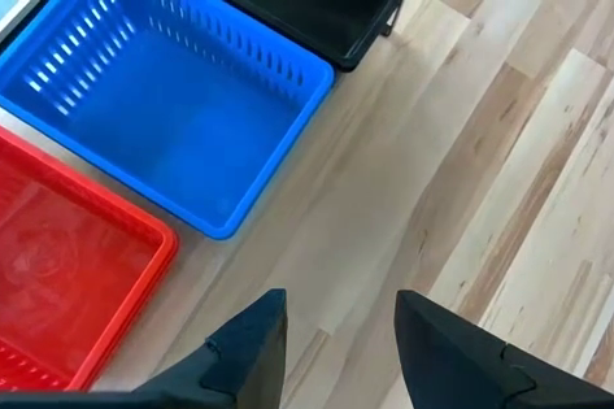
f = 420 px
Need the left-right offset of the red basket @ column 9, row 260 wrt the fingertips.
left: 21.0 centimetres
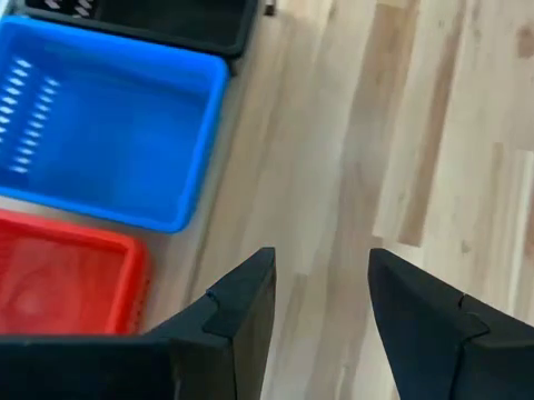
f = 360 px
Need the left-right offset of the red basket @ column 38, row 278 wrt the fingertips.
left: 21.3 centimetres
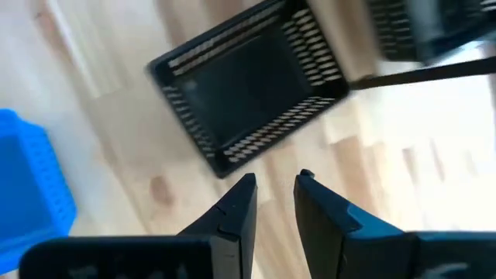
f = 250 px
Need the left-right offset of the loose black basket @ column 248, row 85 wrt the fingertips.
left: 1.7 centimetres
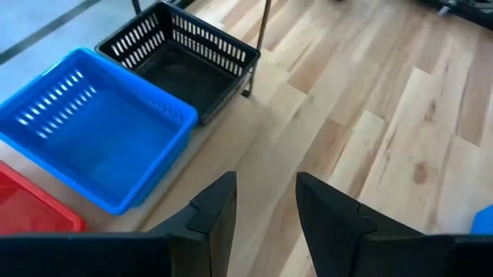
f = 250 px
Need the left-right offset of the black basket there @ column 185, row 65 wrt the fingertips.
left: 10.1 centimetres
